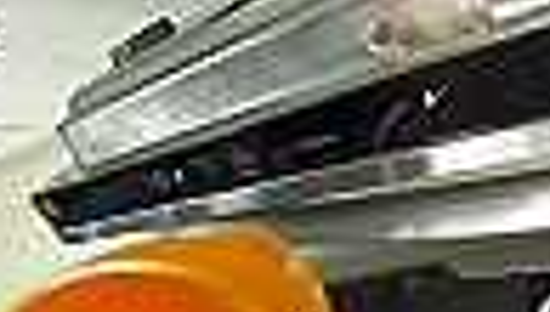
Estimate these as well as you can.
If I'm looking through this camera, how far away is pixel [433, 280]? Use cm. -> approximately 61.2 centimeters
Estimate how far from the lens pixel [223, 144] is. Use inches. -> approximately 10.1 inches
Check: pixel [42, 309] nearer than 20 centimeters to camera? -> yes
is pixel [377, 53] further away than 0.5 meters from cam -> no
